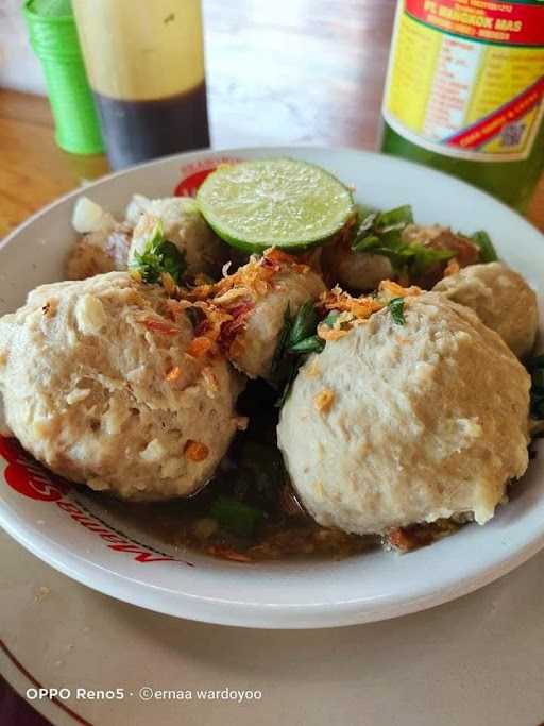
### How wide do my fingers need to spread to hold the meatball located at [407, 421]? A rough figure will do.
0.06 m

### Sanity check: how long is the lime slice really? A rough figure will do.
0.05 m

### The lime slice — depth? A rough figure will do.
0.29 m

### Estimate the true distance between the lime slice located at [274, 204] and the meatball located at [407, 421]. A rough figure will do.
0.09 m

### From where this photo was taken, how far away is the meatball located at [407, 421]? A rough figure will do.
0.24 m

